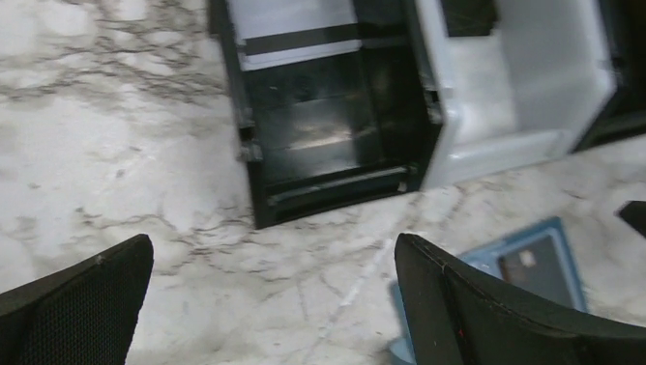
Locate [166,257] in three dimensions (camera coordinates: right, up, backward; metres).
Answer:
(-0.109, -0.052, -0.284)

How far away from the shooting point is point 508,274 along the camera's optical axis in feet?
1.105

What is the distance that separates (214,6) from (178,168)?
0.116 m

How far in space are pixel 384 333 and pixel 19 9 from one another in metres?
0.345

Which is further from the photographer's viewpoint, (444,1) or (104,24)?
(444,1)

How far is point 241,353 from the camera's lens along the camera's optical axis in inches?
11.56

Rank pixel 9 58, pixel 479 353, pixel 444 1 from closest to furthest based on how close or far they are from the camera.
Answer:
pixel 479 353
pixel 9 58
pixel 444 1

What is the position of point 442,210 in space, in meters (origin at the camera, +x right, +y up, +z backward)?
(0.093, -0.023, -0.336)

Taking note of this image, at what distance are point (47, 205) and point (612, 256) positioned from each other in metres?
0.448

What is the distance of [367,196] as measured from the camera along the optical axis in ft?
0.934

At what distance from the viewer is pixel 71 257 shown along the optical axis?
269 mm

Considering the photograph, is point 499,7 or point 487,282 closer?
point 487,282

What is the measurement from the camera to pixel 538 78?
1.066 feet

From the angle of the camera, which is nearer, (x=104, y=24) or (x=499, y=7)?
(x=104, y=24)

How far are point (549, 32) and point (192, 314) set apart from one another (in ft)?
1.055

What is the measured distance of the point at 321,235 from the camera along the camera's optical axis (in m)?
0.311

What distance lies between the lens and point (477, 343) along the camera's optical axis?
8.8 cm

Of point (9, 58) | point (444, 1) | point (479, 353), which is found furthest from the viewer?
point (444, 1)

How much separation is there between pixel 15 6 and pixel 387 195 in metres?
0.281

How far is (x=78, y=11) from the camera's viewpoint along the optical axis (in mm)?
277

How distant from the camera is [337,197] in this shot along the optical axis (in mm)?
276

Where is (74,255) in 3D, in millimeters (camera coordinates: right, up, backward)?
(-167, -49, -269)

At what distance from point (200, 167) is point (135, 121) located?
5.5cm
